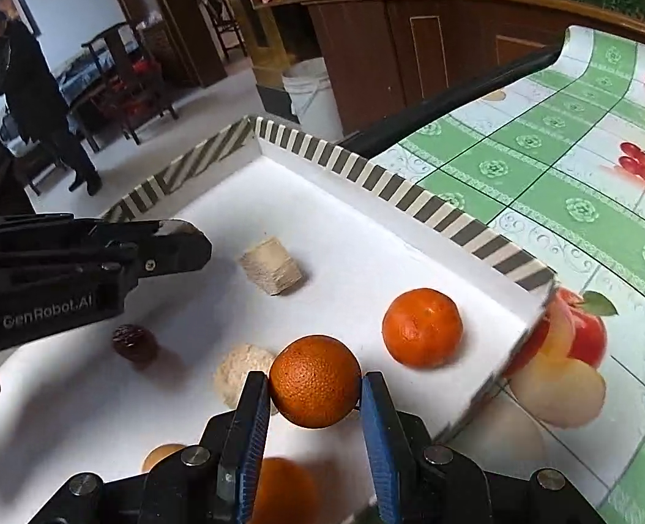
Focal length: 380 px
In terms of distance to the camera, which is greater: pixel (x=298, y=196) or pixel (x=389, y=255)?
pixel (x=298, y=196)
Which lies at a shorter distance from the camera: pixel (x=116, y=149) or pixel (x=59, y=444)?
pixel (x=59, y=444)
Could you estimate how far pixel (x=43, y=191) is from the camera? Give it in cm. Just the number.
273.8
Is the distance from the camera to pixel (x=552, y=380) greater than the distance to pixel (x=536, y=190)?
No.
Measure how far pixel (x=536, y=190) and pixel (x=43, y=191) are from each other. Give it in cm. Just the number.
373.8
